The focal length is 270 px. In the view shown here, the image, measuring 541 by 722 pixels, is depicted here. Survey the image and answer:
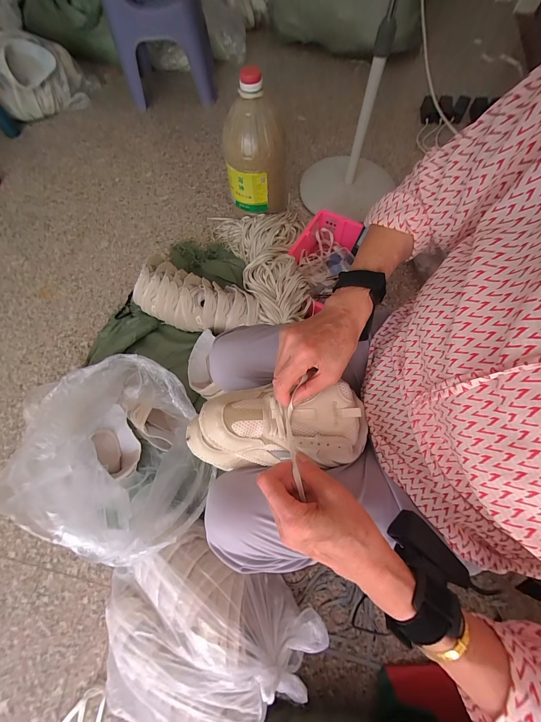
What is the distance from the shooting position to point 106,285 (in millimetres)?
966

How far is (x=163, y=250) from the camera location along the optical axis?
1.04 metres

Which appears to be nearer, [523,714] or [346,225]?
[523,714]

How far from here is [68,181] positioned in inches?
43.54

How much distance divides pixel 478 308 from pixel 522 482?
141 mm

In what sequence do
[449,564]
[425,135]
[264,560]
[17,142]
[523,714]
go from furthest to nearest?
[425,135] → [17,142] → [264,560] → [449,564] → [523,714]

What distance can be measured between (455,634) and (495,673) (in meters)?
0.03

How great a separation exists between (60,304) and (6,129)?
2.724 feet

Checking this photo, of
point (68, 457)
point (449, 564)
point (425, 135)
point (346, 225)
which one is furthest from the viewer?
point (425, 135)

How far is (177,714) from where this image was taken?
0.47 metres

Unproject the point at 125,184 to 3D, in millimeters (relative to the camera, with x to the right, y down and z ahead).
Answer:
(-587, -717, 1114)

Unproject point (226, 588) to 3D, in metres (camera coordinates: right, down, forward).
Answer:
(-0.081, 0.422, 0.508)

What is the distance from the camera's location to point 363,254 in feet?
1.14

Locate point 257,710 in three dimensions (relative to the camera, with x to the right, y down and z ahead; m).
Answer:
(-0.021, 0.577, 0.453)

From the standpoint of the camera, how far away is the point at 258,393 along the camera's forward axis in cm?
37.1

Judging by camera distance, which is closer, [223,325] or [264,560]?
[264,560]

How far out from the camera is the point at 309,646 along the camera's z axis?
1.667ft

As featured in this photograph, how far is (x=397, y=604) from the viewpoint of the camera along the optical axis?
21.7 cm

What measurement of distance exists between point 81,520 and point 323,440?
46.1 centimetres

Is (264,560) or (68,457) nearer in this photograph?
(264,560)

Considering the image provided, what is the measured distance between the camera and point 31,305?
94.4cm

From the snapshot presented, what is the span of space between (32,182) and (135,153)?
0.42 meters

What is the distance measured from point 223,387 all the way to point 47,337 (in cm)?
81.3
